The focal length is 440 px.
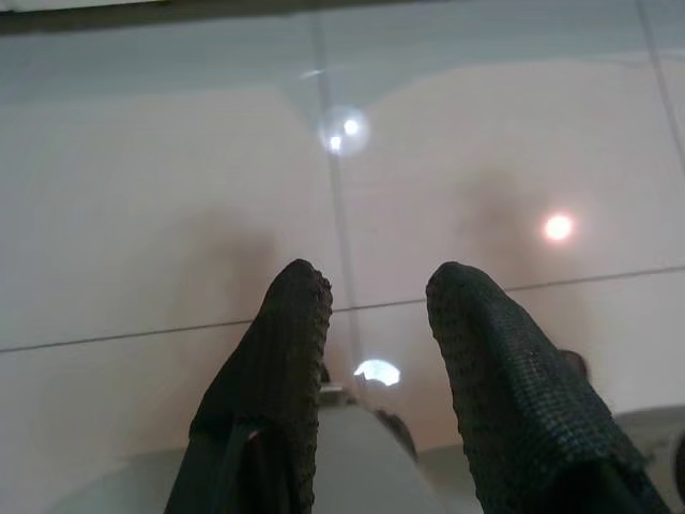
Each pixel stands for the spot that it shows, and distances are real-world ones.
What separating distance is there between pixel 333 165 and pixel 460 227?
229mm

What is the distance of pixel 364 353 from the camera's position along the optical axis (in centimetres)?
63.9

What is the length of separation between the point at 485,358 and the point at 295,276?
4.3 centimetres

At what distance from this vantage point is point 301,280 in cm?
9.2

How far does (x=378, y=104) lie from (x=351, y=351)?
41.2 centimetres

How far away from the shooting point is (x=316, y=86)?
28.49 inches

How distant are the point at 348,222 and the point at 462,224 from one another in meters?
0.185

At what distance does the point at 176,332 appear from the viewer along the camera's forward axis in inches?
25.62

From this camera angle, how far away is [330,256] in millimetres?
667

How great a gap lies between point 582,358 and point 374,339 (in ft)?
1.034

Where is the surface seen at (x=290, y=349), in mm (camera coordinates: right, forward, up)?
(-9, 72, -15)

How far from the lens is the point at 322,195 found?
0.689 m

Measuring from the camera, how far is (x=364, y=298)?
2.147 feet

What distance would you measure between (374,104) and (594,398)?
2.365 feet

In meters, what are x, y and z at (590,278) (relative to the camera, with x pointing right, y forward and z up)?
(0.388, 0.680, -0.031)

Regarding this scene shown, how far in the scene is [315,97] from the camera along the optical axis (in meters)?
0.721

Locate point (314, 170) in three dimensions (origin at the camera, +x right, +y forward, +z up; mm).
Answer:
(-53, 697, 144)

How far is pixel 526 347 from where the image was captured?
0.065 meters
